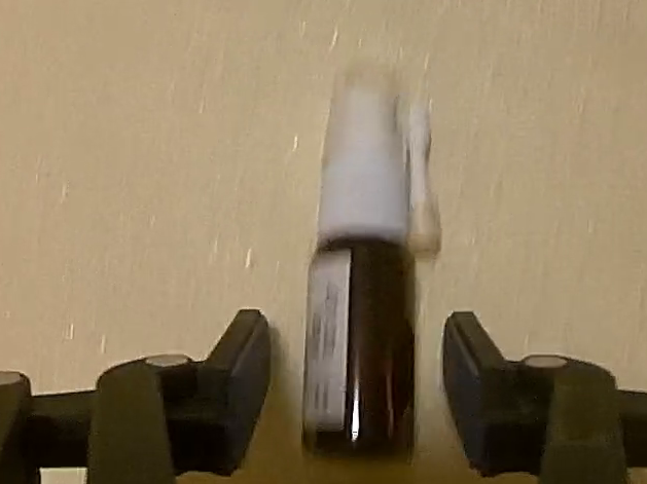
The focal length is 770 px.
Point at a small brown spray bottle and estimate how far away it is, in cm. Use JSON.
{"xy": [361, 311], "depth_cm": 16.2}
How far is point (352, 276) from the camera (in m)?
0.166
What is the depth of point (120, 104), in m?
0.202
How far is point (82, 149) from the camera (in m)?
0.196
